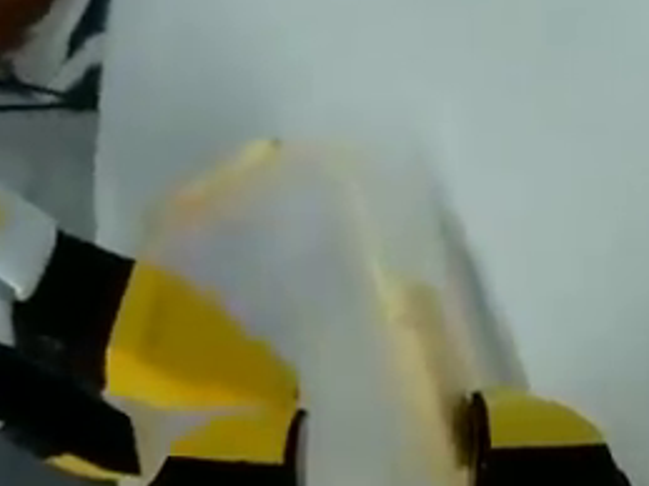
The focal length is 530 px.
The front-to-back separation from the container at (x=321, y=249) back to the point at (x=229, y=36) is 8 cm.
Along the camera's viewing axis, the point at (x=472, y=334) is 19 cm out.
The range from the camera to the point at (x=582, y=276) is 17 cm.
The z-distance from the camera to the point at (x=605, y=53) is 18 cm.
